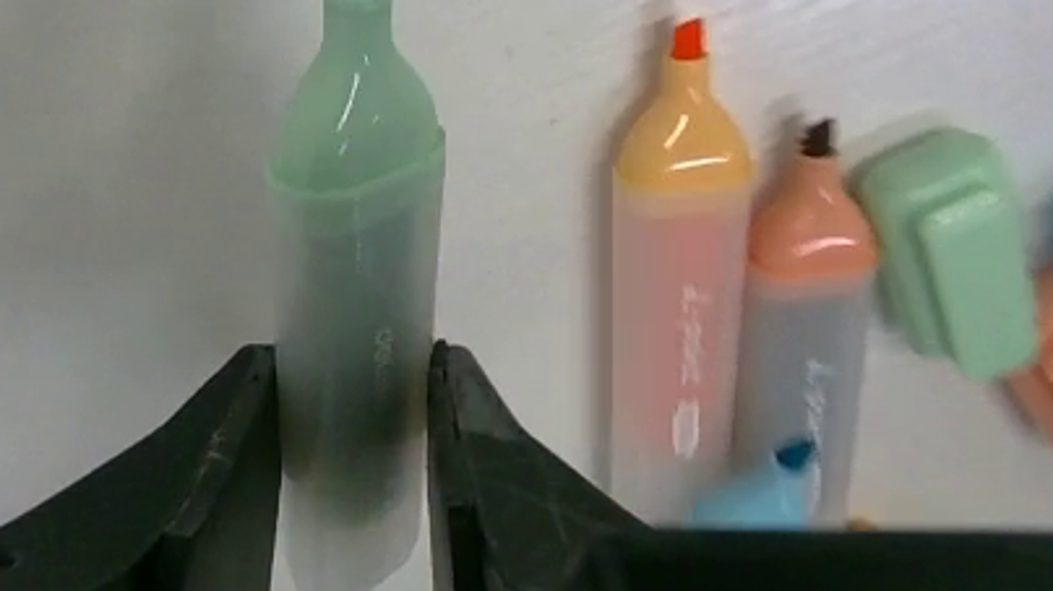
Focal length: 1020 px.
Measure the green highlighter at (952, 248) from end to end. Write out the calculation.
True size: about 4.7 cm
Endpoints: (921, 136), (989, 379)
Size in the image = sqrt((989 - 921)^2 + (379 - 136)^2) = 252 px
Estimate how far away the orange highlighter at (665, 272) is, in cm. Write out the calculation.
True size: about 2.3 cm
Endpoints: (614, 271), (744, 274)
Size in the image = sqrt((744 - 614)^2 + (274 - 271)^2) = 130 px
Depth = focal length * true size / size in the image = 1020 * 2.3 / 130 = 18.0 cm
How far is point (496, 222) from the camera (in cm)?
18.5
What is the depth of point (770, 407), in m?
0.200
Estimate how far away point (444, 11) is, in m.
0.166
